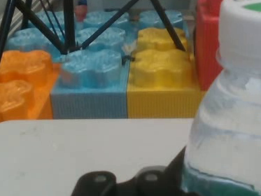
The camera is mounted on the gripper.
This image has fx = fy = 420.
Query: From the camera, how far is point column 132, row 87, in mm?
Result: Looks like 862 mm.
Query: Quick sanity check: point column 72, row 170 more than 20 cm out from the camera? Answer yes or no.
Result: Yes
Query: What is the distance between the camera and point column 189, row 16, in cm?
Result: About 121.0 cm from the camera.
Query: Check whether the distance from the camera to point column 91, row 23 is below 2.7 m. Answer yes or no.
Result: Yes
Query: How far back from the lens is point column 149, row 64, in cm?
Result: It's roughly 86.8 cm from the lens.
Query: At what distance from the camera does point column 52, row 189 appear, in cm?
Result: About 46.1 cm from the camera.
